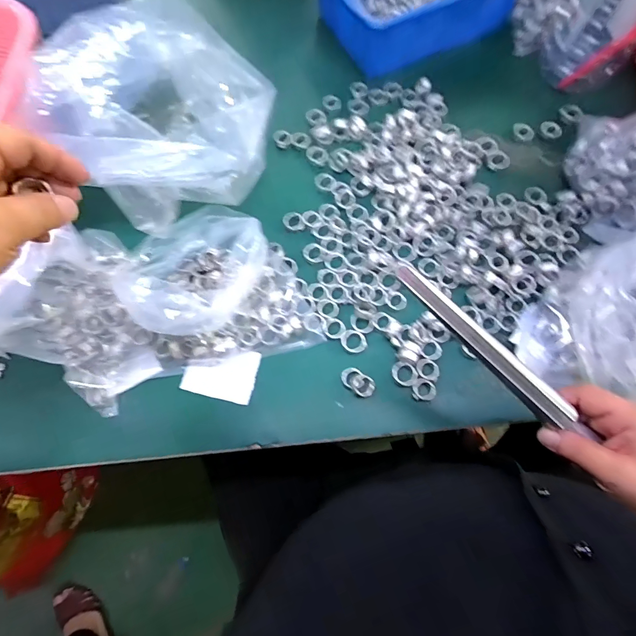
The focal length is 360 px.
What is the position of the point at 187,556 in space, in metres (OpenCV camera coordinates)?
(-0.344, 0.632, 0.888)

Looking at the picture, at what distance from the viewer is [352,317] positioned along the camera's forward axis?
15.38 inches

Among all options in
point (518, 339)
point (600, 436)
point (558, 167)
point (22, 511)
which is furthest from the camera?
point (22, 511)

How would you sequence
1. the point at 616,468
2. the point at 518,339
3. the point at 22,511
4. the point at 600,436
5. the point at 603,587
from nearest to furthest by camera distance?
the point at 603,587, the point at 616,468, the point at 600,436, the point at 518,339, the point at 22,511

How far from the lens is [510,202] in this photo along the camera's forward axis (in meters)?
0.444

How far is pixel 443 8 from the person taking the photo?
49.9 centimetres

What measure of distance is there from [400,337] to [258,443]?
0.592ft

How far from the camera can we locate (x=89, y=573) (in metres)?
0.875

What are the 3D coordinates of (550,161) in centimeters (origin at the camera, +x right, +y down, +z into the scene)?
(28.7, -19.0, 47.7)

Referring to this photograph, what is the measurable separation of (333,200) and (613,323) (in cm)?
30.5

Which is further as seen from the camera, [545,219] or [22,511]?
[22,511]

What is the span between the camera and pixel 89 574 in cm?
87.4

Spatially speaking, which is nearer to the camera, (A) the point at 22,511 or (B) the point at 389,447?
(B) the point at 389,447

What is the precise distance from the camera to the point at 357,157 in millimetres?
462

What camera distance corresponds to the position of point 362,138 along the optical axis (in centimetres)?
48.7

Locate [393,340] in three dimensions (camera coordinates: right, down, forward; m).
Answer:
(0.079, 0.025, 0.379)

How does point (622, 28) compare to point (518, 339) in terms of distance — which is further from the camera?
point (622, 28)

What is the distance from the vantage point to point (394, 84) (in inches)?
20.28

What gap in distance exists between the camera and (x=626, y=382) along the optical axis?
306 mm

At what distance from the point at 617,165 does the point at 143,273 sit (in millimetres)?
508

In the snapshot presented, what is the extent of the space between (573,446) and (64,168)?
0.398 m

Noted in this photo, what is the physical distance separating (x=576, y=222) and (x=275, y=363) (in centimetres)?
37.8

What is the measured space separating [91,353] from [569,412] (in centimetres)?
42.6
